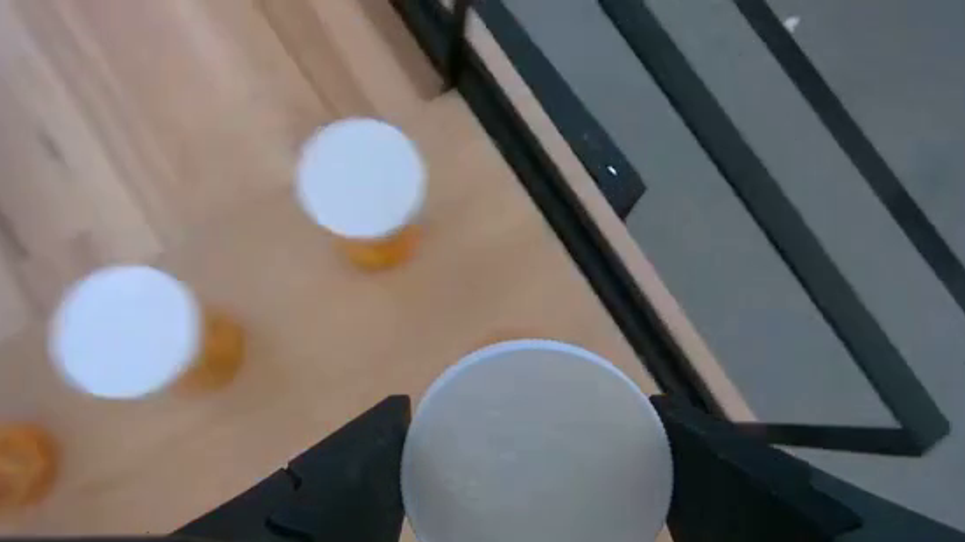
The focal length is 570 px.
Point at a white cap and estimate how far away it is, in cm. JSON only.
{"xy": [125, 330], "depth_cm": 19.1}
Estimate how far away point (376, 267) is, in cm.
26.4
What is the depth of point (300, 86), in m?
0.326
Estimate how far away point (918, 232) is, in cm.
131.5
